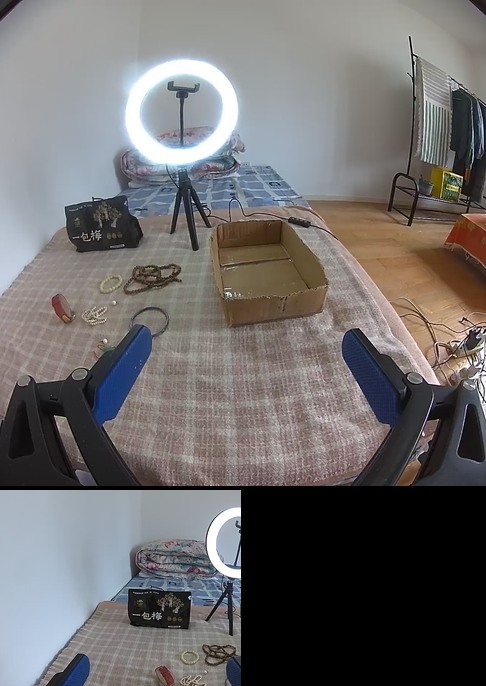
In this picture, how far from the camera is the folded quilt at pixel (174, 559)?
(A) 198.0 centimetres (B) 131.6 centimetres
B

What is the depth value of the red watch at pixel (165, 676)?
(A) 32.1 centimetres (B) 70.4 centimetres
A

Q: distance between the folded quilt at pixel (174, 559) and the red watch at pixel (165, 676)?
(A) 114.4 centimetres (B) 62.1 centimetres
A

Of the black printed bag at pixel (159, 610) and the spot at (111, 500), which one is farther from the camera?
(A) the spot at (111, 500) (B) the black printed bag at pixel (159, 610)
A

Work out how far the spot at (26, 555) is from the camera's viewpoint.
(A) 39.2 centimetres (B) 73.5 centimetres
A

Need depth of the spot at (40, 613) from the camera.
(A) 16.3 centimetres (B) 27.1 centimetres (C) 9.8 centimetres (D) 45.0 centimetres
D

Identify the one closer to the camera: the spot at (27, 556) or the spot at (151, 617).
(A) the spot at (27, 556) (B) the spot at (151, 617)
A

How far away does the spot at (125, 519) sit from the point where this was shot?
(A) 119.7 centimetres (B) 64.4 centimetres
A

